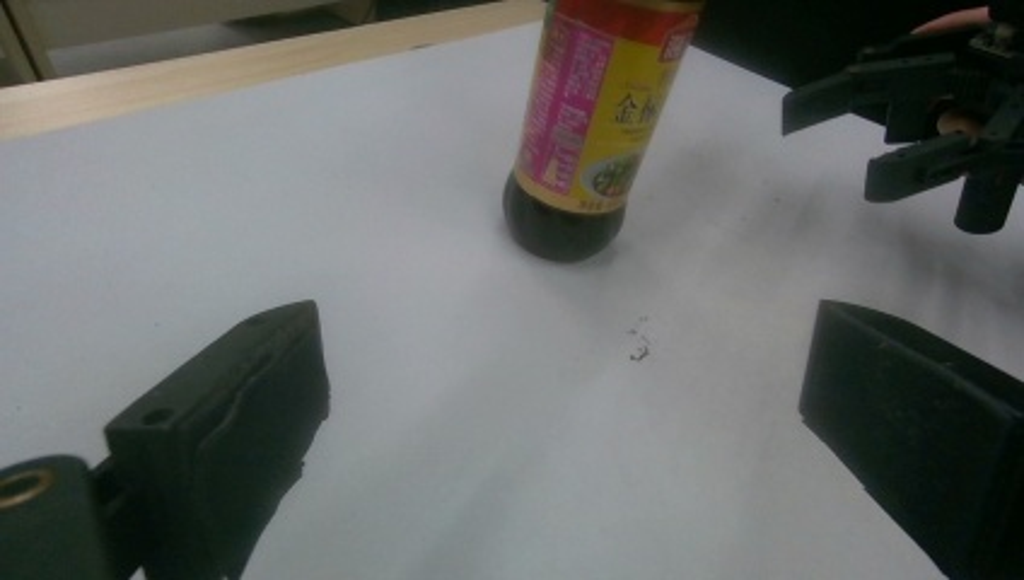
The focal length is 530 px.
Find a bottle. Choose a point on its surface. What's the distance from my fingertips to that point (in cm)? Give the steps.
Where the fingertips would meet: at (556, 325), depth ≈ 11.4 cm
Bottle: at (612, 42), depth ≈ 19.5 cm
Forward = object depth - fingertip depth = 19.5 - 11.4 = 8.1 cm
Right of the fingertips ≈ 2.8 cm
Down from the fingertips ≈ -10.0 cm
Total distance = sqrt(forward^2 + right^2 + down^2) = sqrt(8.1^2 + 2.8^2 + (-10.0)^2) = 13.2 cm
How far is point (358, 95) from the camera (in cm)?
36.5
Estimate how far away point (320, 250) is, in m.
0.255
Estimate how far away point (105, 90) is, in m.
0.348
